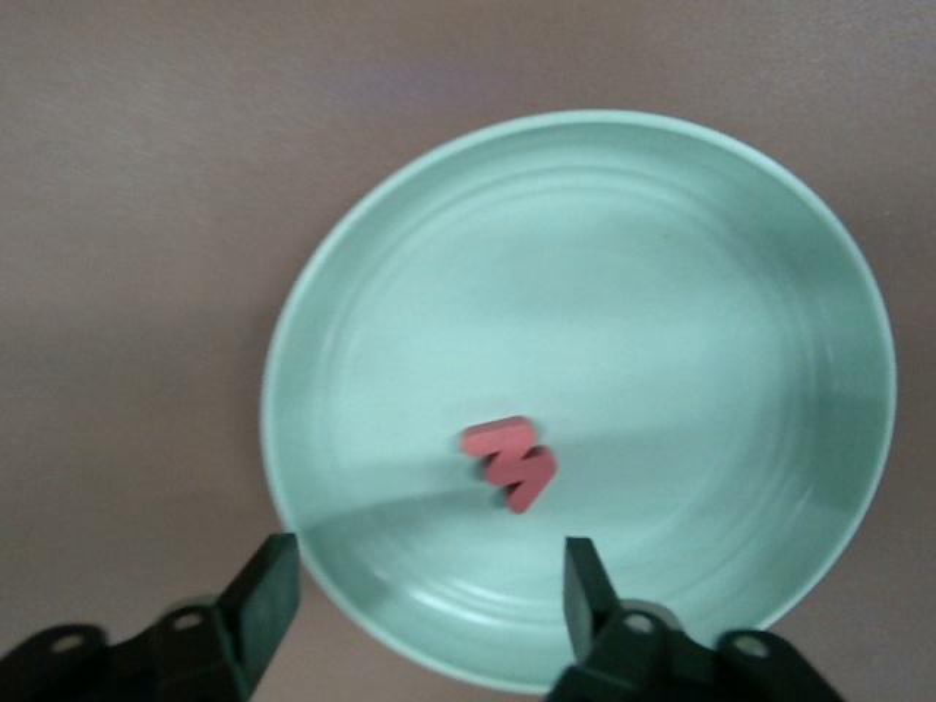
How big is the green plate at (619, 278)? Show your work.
True size ≈ 19.4 cm
Opposite edges: (270, 479), (882, 305)
Size in pixels = √((882 - 270)² + (479 - 305)²) = 636 px
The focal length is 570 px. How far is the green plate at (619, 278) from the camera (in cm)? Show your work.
Distance = focal length · true size / size in pixels = 570 · 19.4 / 636 = 17.4 cm
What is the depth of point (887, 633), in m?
0.23
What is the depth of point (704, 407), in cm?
19.7
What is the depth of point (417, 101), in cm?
17.5
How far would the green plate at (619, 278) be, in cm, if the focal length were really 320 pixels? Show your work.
Distance = focal length · true size / size in pixels = 320 · 19.4 / 636 = 9.8 cm
